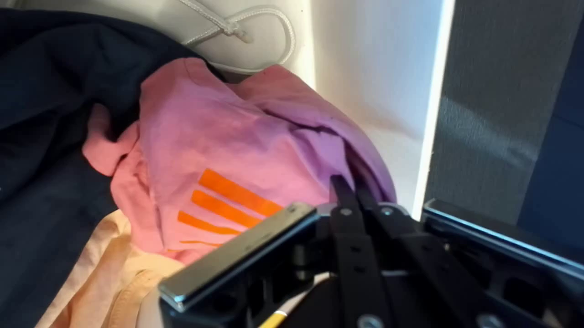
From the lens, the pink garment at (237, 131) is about 17.7 cm away.
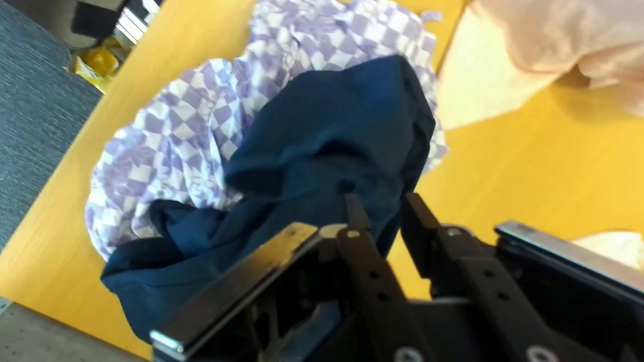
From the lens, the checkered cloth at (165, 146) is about 30.7 cm away.
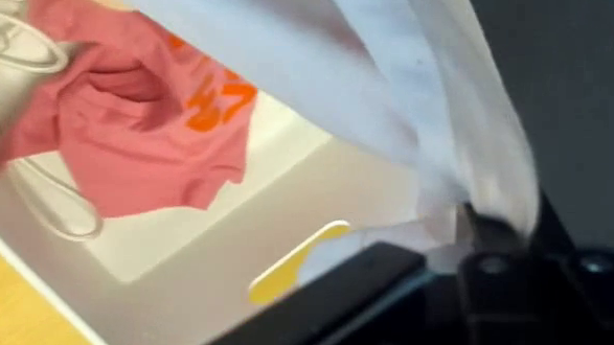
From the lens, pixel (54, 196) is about 62.3 cm away.
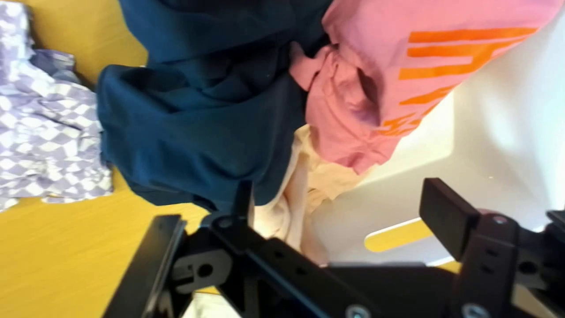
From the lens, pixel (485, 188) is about 39.8 cm away.
